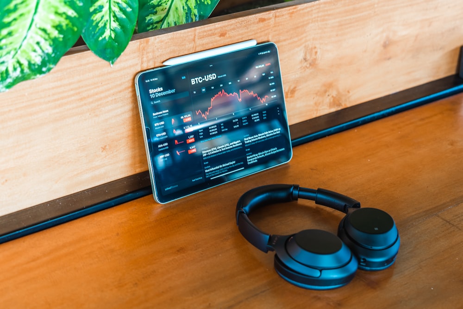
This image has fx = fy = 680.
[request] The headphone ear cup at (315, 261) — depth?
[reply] 79.5 cm
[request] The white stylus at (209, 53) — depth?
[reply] 96.3 cm
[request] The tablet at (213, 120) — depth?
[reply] 98.0 cm
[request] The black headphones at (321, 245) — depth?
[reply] 80.7 cm
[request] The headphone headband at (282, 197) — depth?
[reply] 94.1 cm
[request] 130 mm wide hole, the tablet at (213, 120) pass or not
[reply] no
